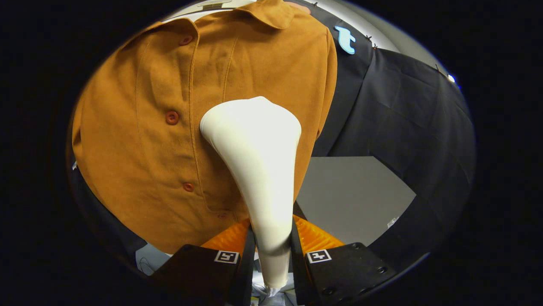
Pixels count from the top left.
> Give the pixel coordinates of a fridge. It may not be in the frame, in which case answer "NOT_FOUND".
NOT_FOUND
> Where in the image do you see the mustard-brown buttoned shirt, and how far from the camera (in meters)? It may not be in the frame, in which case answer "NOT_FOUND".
(168,139), 0.119 meters
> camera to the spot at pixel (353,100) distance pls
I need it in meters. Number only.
0.831
